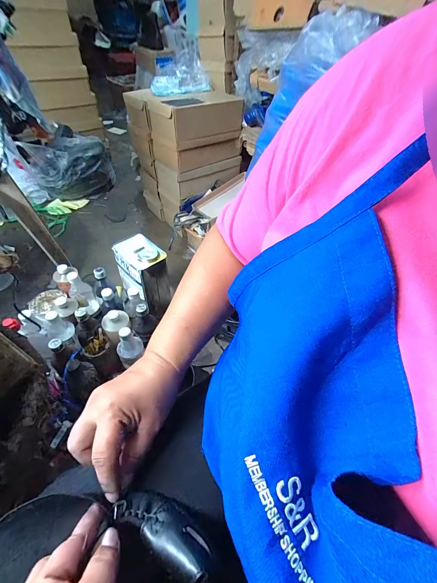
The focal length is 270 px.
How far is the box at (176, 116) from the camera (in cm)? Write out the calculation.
Opposite edges: (127, 116), (242, 120)
True size ≈ 44.6 cm
Size in pixels = √((242 − 127)² + (120 − 116)²) = 115 px
Distance from the camera = focal length × true size / size in pixels = 270 × 44.6 / 115 = 104.7 cm
